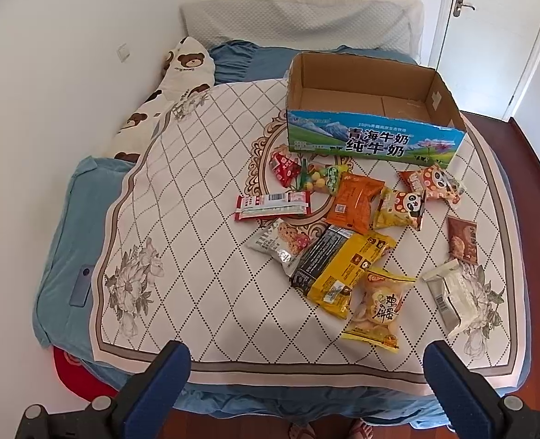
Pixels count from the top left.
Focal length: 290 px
Compute the depth of the surface at (457,344) in camera coordinates.
A. 52 centimetres B. 34 centimetres
Answer:
B.
Tell me the distance between the surface at (468,306) and the surface at (153,39).
A. 362 centimetres B. 181 centimetres C. 91 centimetres
Answer:
B.
Does the surface at (109,96) or the surface at (260,155) sit farther from the camera?
A. the surface at (260,155) B. the surface at (109,96)
Answer:
B.
Now find how far the surface at (239,212) is from the surface at (109,96).
A. 460 centimetres B. 224 centimetres C. 109 centimetres
Answer:
C.
Estimate the distance between the camera and the surface at (468,306).
A. 16 centimetres B. 11 centimetres C. 34 centimetres D. 24 centimetres
Answer:
C.
How far does the camera sit from the surface at (125,356)?
A. 46 centimetres B. 26 centimetres
Answer:
A.
does the surface at (239,212) exceed 100 centimetres in distance from the camera
A. Yes B. No
Answer:
B.
